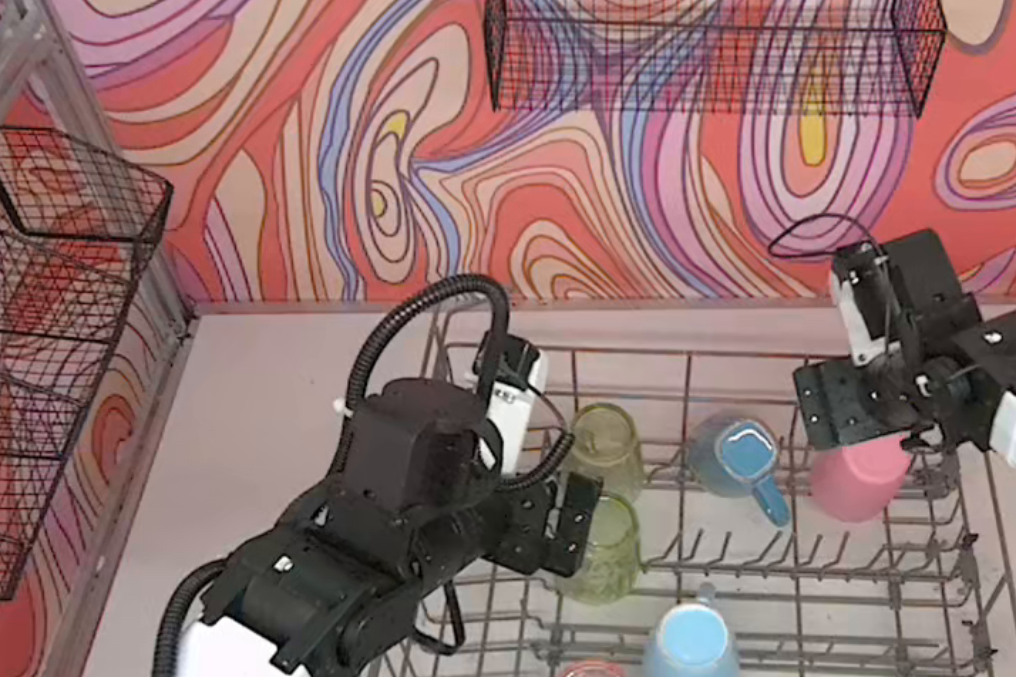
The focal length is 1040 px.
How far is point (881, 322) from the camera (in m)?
0.69
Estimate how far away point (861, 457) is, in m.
0.91
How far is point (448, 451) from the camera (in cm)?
54.9
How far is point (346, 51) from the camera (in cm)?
103.7
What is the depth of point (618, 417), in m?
0.96
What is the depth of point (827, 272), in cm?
125.1
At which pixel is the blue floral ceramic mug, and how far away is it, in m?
(729, 455), 0.898 m
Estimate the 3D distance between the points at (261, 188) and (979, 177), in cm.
79.5
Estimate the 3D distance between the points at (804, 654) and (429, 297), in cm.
54.1
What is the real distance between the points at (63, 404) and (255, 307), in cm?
56.0
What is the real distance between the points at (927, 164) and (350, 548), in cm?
84.7
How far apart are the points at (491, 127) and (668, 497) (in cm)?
43.6
